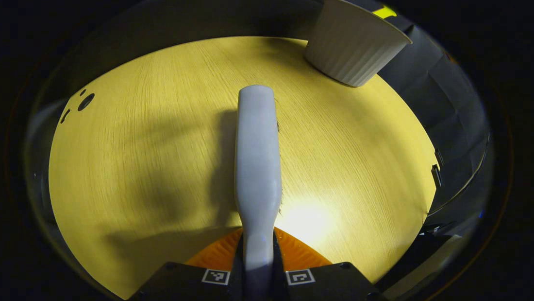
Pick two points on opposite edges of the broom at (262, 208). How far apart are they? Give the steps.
Real span ≈ 2.9 cm
Opposite edges: (238, 210), (278, 208)
Span in the image = √((278 - 238)² + (210 - 208)²) = 40 px
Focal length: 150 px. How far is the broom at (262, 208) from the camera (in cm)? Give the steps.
Depth = focal length × real span / span in the image = 150 × 2.9 / 40 = 10.9 cm
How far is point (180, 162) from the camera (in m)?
0.160
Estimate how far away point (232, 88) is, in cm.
21.2
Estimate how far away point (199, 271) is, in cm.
6.3
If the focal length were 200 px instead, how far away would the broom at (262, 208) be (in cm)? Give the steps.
Depth = focal length × real span / span in the image = 200 × 2.9 / 40 = 14.5 cm
